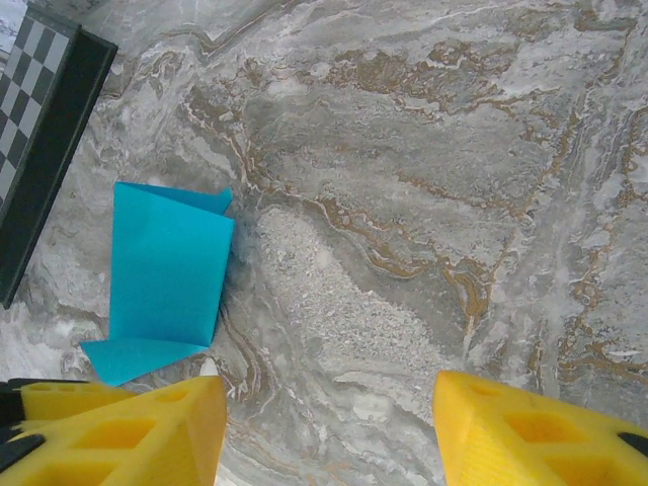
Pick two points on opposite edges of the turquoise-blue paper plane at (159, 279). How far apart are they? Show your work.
Physical size ≈ 13.3 cm
Edges: (140, 375), (177, 189)
Size in pixels = √((177 - 140)² + (375 - 189)²) = 190 px
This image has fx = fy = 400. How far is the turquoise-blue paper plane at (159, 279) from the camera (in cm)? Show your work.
Distance from the camera = focal length × physical size / size in pixels = 400 × 13.3 / 190 = 28.0 cm
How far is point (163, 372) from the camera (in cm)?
32.3
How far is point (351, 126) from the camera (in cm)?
26.0
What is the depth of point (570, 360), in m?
0.176
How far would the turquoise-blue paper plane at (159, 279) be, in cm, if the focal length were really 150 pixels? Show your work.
Distance from the camera = focal length × physical size / size in pixels = 150 × 13.3 / 190 = 10.5 cm
